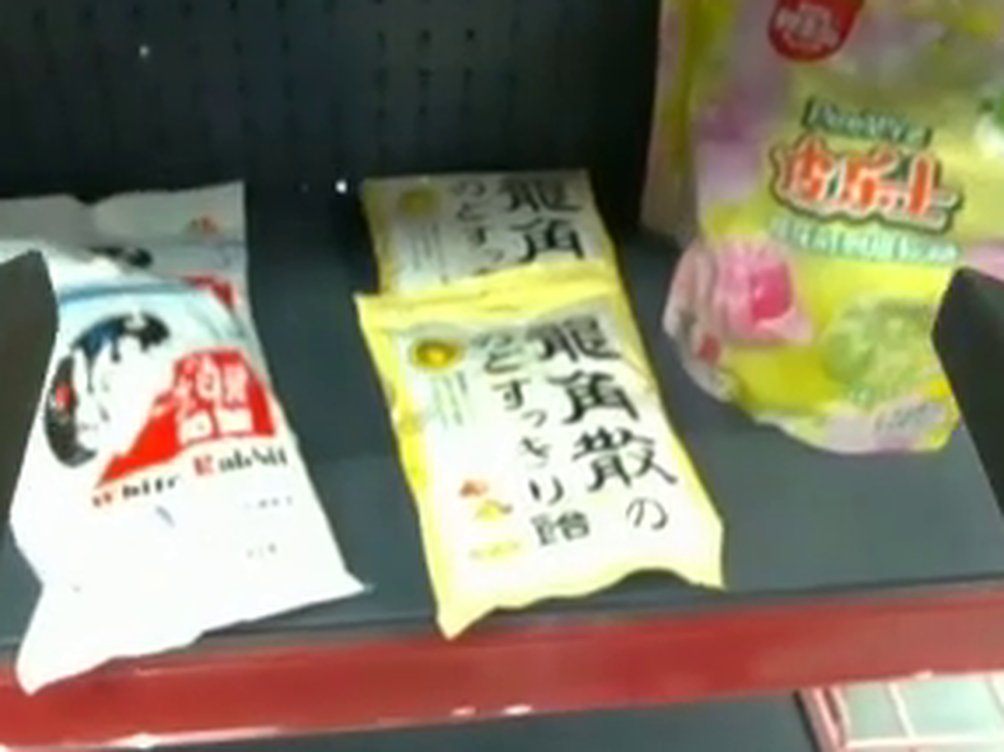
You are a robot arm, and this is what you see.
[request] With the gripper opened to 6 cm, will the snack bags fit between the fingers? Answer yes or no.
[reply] no
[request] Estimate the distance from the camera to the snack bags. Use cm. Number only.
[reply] 48.4
